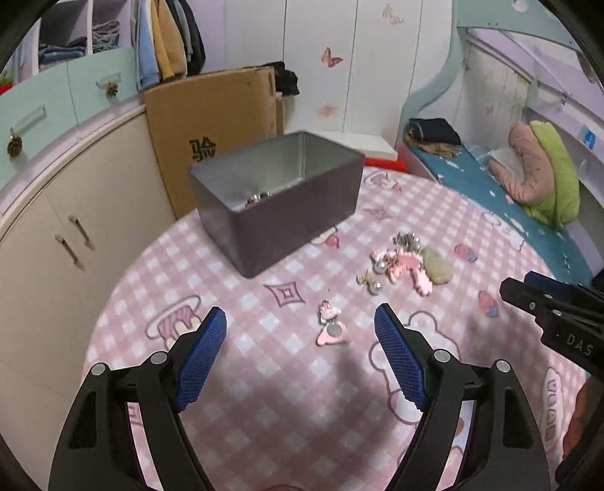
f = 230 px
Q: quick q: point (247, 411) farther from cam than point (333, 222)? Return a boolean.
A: false
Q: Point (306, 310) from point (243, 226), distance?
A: Somewhere around 7.6 cm.
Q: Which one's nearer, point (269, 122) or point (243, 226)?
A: Point (243, 226).
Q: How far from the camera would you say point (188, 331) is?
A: Roughly 15.2 cm.
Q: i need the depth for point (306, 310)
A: It's about 17.0 cm away.
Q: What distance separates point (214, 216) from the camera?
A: I'd say 17.2 cm.
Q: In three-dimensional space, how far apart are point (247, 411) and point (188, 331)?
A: ~7.3 cm
